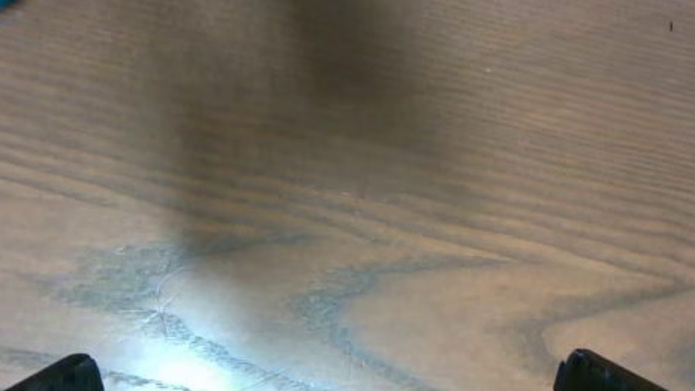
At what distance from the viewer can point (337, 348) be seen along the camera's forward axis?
0.234m

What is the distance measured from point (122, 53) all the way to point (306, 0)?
3.61 inches

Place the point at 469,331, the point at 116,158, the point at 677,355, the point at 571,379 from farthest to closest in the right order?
the point at 677,355
the point at 469,331
the point at 116,158
the point at 571,379

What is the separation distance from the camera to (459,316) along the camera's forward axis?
0.247 metres

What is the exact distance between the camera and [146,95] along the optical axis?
22.5 cm

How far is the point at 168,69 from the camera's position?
0.227 metres

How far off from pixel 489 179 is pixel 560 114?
0.180 feet

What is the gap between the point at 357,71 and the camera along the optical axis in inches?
9.64

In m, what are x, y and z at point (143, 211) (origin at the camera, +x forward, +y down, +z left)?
(0.221, 0.008, 0.095)

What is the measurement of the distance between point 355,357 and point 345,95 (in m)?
0.129

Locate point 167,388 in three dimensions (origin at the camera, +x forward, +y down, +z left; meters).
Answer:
(0.218, 0.089, 0.083)

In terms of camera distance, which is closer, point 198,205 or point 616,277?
point 198,205

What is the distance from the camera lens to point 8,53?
21.4cm

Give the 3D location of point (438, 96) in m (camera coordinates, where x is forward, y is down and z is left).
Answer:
(0.252, -0.050, -0.046)

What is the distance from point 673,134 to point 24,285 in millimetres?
341

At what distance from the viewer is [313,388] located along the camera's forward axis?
231mm

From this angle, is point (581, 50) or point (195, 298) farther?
point (581, 50)

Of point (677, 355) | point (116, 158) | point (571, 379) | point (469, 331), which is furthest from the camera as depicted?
point (677, 355)

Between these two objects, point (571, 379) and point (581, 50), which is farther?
point (581, 50)

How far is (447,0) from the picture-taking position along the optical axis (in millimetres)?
256

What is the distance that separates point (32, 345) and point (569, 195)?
0.894 feet

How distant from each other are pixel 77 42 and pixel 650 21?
0.989ft

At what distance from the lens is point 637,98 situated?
0.900ft
